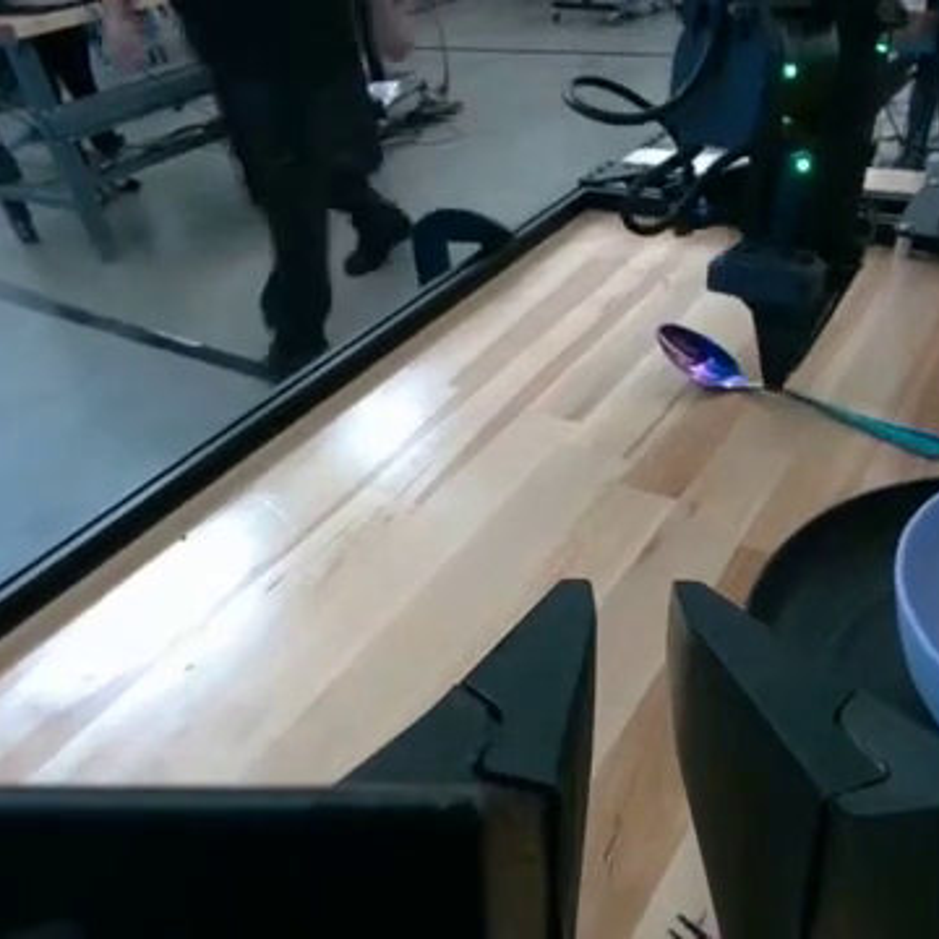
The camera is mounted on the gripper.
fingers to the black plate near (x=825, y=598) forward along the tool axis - 25 cm.
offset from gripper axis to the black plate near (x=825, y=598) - 11 cm to the right, then 13 cm down.
